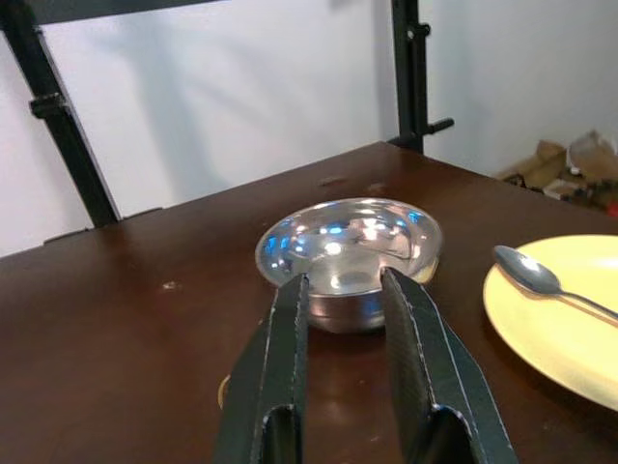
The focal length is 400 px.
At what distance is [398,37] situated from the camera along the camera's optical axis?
93.4 centimetres

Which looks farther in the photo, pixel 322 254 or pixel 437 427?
pixel 322 254

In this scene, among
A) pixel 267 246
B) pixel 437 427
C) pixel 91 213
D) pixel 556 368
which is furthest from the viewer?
pixel 91 213

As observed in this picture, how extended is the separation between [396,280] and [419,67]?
3.199 ft

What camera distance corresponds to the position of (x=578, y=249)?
0.33 meters

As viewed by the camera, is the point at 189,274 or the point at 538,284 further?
the point at 189,274

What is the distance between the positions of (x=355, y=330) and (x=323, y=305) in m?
0.04

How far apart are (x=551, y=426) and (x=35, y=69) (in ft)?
2.73

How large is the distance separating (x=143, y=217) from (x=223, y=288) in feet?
1.00

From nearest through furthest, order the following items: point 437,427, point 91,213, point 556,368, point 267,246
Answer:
point 437,427 → point 556,368 → point 267,246 → point 91,213

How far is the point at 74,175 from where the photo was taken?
72.1cm

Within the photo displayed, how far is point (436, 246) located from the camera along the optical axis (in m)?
0.32

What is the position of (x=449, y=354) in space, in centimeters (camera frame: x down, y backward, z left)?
(2.3, -7.4, -2.6)

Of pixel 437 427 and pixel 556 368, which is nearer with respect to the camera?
pixel 437 427

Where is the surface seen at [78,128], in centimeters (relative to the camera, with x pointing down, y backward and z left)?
(-18.6, -71.4, 42.1)

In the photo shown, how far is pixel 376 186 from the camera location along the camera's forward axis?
0.58 meters

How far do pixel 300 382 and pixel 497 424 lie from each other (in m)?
0.03

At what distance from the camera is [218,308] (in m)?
0.36

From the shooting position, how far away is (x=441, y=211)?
44.9 cm

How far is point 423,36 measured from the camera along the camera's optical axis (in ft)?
3.01

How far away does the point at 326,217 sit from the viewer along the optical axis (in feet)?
1.25

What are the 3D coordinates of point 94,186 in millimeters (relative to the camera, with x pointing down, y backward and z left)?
(-84, -743, 409)
